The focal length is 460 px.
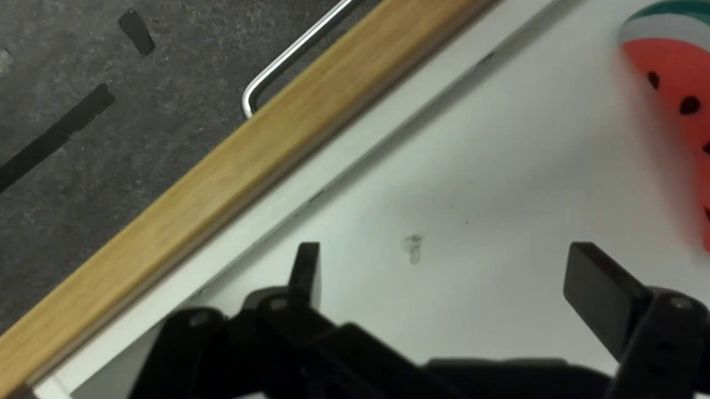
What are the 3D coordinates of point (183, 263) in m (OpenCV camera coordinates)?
(-0.072, 0.027, 0.191)

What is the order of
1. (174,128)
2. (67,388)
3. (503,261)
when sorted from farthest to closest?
1. (174,128)
2. (503,261)
3. (67,388)

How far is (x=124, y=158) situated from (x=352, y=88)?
3.275 ft

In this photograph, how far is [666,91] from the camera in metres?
0.222

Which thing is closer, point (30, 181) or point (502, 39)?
point (502, 39)

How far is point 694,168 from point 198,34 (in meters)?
0.932

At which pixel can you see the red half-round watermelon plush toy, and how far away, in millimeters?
(694, 119), 214 millimeters

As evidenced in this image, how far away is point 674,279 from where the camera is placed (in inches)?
10.08

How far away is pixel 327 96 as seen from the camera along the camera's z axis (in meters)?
0.156

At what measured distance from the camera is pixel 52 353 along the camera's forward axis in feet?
0.573

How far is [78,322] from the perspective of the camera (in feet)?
0.556

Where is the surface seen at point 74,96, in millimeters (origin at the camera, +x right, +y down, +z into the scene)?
(-618, -228, 1005)

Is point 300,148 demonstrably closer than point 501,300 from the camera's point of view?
Yes

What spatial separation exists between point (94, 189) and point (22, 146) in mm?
196

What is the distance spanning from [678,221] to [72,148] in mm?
1126

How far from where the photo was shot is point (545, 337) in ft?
0.885

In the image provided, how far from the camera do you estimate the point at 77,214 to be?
3.427 feet

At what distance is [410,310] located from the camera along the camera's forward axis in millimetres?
277
